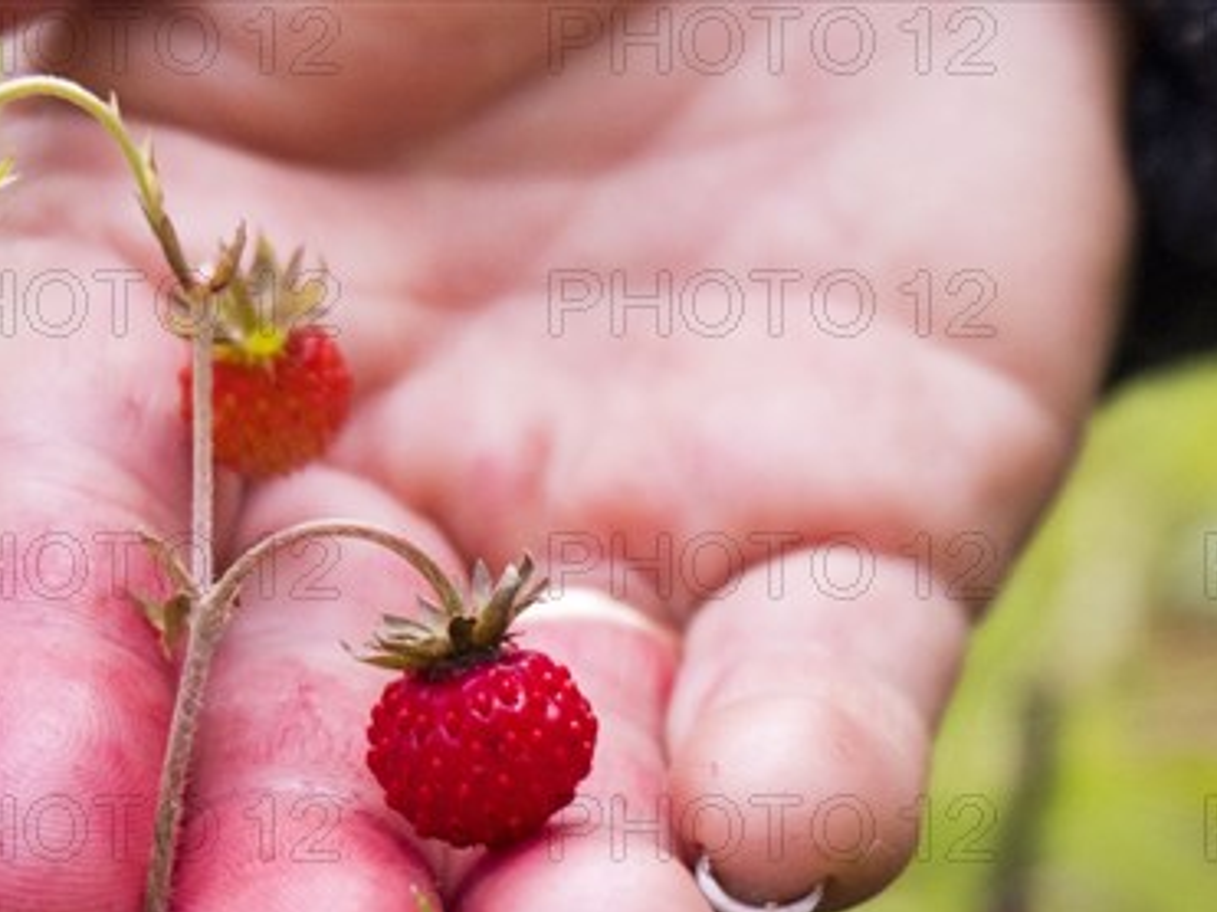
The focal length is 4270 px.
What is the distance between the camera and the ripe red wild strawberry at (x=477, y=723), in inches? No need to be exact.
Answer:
Roughly 9 in.
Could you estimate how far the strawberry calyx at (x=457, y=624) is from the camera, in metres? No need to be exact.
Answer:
I'd say 0.24 m.
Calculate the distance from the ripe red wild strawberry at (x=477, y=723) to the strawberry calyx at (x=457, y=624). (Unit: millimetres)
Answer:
Just about 9 mm.
